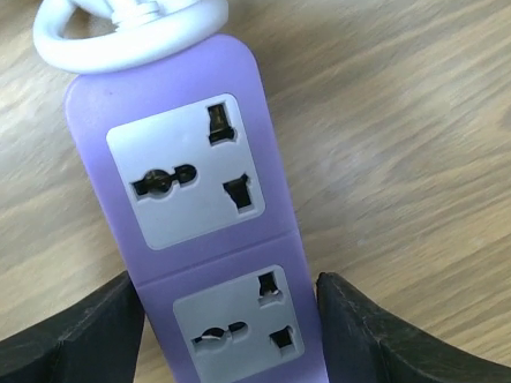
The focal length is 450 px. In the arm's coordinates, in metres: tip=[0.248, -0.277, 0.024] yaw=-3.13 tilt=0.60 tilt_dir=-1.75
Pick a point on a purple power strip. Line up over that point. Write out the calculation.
Purple power strip: pixel (212, 283)
Where the gripper would land: (232, 280)
Error right in the image ≈ -0.007 m
Error up in the image ≈ 0.009 m
Image right, in the arm's axes = (cos(yaw), sin(yaw)) = (cos(-3.13), sin(-3.13)) = (-1.000, -0.012)
Image up, in the arm's axes = (-sin(yaw), cos(yaw)) = (0.012, -1.000)
Move = error right × image right + error up × image up = -0.007 × (-1.000, -0.012) + 0.009 × (0.012, -1.000) = (0.007, -0.009) m
Goal = tip + move = (0.248, -0.277) + (0.007, -0.009) = (0.255, -0.286) m
Length of the move = √(0.007² + (-0.009)²) = 0.011 m
Lined up already (within 0.02 m)? 0.011 < 0.02, so yes
